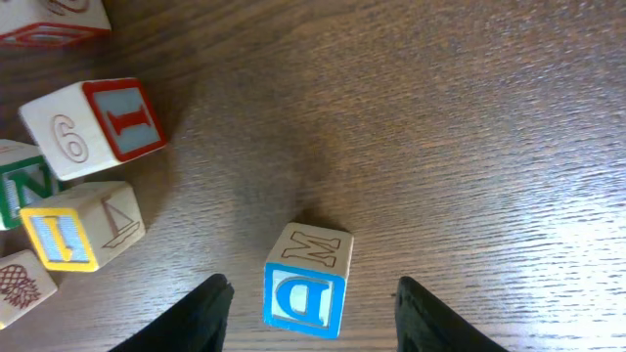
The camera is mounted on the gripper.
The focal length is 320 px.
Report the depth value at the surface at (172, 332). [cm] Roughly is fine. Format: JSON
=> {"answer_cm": 6}
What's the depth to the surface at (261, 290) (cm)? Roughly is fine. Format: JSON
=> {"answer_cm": 16}
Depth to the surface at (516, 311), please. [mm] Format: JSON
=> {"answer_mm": 133}
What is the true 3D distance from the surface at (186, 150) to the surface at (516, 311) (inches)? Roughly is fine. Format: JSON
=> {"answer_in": 6}
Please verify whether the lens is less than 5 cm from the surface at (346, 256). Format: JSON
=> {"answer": false}
